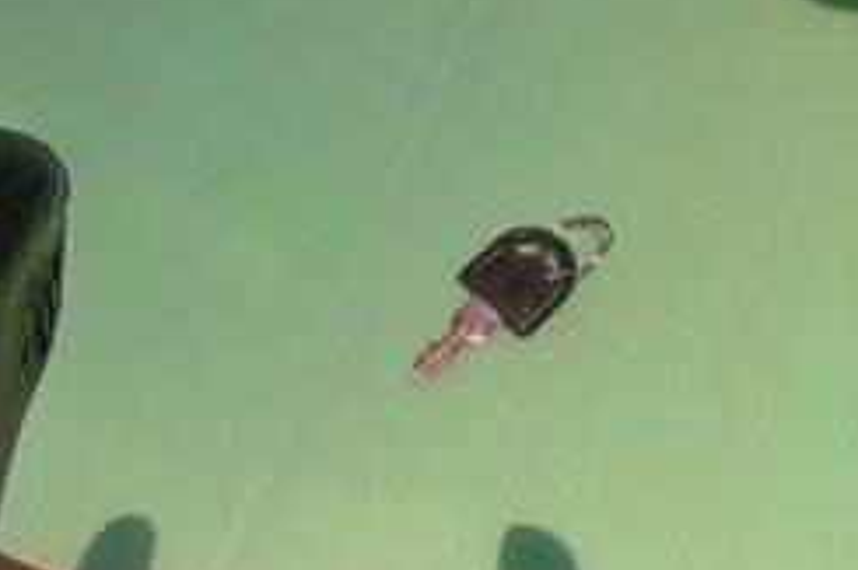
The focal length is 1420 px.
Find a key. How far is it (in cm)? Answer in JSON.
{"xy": [520, 274], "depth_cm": 30.0}
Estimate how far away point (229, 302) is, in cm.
30.2
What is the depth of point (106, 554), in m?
0.272
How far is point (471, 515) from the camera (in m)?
0.274
